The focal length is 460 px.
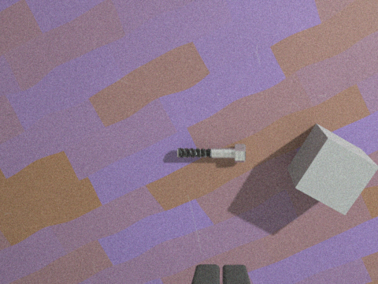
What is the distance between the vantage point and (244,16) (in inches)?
9.49

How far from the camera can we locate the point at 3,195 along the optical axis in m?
0.280

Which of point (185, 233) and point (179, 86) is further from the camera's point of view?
point (185, 233)

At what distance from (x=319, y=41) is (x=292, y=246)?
0.401ft

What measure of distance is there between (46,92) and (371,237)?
20.7cm

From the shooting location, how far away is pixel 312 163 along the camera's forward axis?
22.9 cm

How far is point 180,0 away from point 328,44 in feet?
0.268

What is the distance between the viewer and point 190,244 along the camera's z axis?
28.0cm

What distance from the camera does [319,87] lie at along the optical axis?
0.815 ft

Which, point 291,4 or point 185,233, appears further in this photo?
point 185,233

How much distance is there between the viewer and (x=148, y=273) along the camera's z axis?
0.945 ft

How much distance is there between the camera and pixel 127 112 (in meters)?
0.260

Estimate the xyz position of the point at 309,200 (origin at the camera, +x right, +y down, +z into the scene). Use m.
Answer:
(0.071, 0.035, 0.267)

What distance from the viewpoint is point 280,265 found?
280 mm

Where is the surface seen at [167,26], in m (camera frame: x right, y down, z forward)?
(-0.011, -0.061, 0.246)
